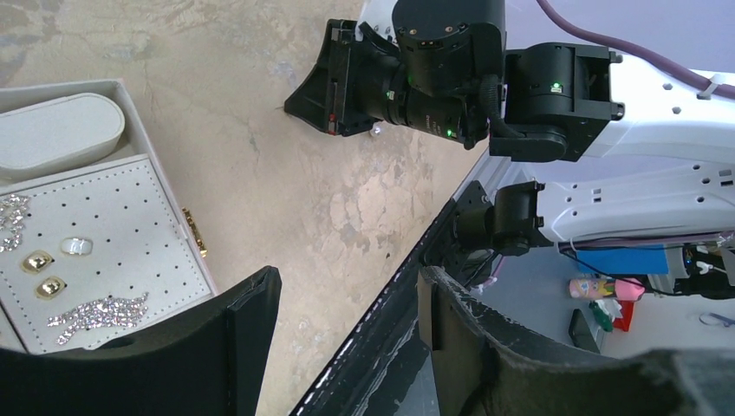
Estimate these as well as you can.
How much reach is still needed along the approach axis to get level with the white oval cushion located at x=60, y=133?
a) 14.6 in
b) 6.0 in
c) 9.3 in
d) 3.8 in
d
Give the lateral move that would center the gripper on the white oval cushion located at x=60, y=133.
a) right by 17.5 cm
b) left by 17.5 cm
b
